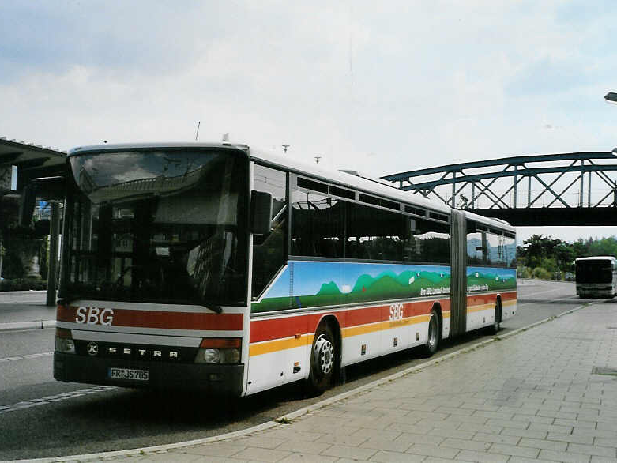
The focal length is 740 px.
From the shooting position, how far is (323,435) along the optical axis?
7036mm

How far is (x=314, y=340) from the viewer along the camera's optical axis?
31.0 ft

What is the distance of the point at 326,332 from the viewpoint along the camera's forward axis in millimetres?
9861

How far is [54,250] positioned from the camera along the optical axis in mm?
24575

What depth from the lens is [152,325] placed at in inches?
299

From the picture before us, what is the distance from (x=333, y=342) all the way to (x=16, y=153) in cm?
1332

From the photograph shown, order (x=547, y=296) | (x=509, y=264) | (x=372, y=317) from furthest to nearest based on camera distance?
(x=547, y=296), (x=509, y=264), (x=372, y=317)

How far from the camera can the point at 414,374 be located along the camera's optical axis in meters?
11.3

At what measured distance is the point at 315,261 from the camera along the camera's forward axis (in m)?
9.48

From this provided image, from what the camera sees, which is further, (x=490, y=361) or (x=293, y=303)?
(x=490, y=361)

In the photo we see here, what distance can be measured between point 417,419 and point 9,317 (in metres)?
16.0

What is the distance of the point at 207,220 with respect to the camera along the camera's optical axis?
25.1 feet

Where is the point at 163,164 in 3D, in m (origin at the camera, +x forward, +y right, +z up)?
(7.83, -1.54, 0.71)

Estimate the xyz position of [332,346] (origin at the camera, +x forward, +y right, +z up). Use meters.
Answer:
(10.03, 0.32, -1.56)

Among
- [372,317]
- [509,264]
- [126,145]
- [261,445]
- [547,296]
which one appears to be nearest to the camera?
[261,445]

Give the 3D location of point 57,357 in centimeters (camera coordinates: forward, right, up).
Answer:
(798, -273, -137)

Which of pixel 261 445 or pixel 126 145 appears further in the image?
pixel 126 145

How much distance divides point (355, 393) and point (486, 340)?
9551 millimetres

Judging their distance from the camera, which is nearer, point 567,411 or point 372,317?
point 567,411

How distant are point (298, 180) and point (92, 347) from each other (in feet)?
10.4

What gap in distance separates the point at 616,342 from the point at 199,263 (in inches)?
558

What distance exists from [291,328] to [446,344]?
9.77m

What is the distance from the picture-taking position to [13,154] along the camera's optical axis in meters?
20.0
